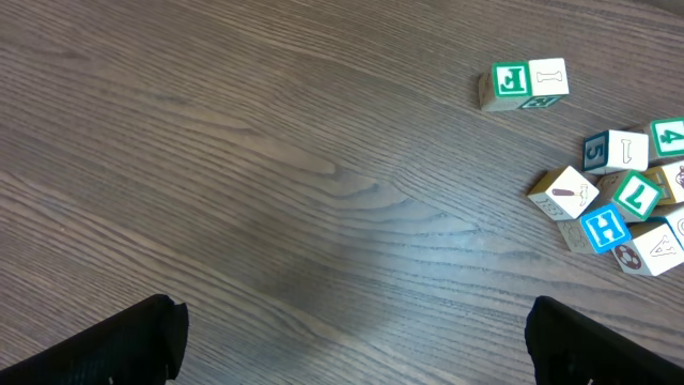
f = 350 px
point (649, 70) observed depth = 30.8 cm
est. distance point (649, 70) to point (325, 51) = 29.1 cm
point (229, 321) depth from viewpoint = 28.4 cm
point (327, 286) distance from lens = 28.7 cm
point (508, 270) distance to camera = 28.7 cm
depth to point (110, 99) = 31.1 cm
